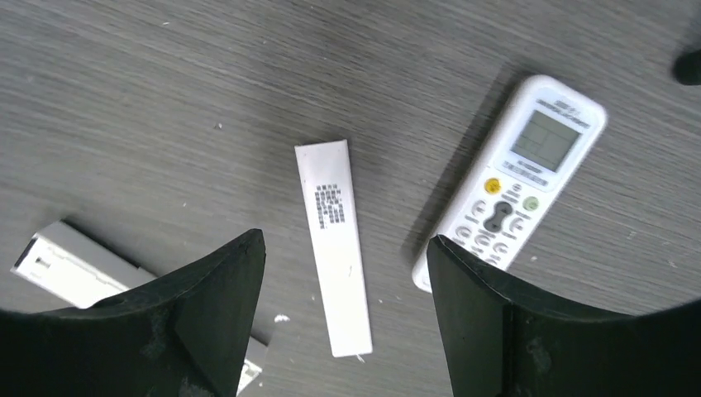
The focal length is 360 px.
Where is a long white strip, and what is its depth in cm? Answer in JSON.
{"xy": [322, 159], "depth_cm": 19.8}
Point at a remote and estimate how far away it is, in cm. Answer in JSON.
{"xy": [550, 123], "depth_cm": 17.8}
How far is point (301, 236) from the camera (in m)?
0.22
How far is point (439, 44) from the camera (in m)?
0.18
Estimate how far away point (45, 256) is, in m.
0.19
